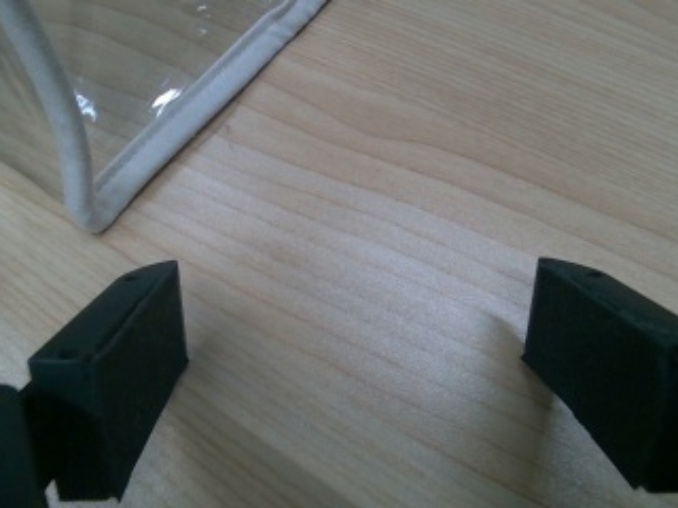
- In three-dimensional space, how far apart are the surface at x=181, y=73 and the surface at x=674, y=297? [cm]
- 15.5 cm
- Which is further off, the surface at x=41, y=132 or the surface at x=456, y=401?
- The surface at x=41, y=132
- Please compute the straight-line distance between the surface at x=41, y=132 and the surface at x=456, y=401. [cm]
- 13.9 cm
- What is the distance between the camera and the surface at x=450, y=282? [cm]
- 11.6 cm
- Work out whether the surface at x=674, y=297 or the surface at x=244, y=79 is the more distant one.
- The surface at x=244, y=79
